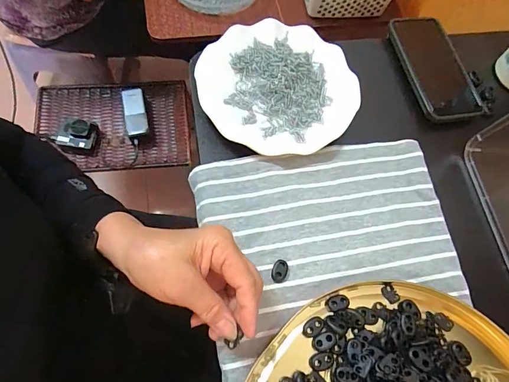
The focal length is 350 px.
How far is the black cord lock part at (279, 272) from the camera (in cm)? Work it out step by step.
Endpoints: (279, 259), (279, 283)
Actual span ≈ 2.4 cm
Apparent span = 283 - 259 = 24 px
Depth = focal length * actual span / apparent span = 350 * 2.4 / 24 = 35.0 cm
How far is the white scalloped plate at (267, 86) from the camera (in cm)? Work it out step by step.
Endpoints: (196, 86), (360, 87)
Actual span ≈ 19.2 cm
Apparent span = sqrt((360 - 196)^2 + (87 - 86)^2) = 164 px
Depth = focal length * actual span / apparent span = 350 * 19.2 / 164 = 41.0 cm
